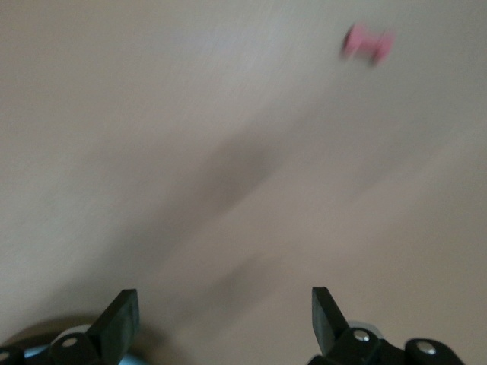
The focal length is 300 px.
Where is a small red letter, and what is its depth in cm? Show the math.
Location: (367, 43)
Edge pixels: (344, 39), (389, 51)
Apparent size = √((389 − 344)² + (51 − 39)²) = 47 px
Physical size ≈ 3.5 cm
Depth = focal length × physical size ÷ apparent size = 300 × 3.5 ÷ 47 = 22.3 cm
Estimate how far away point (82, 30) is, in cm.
19.0
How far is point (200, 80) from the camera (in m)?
0.206
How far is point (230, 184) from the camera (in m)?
0.224
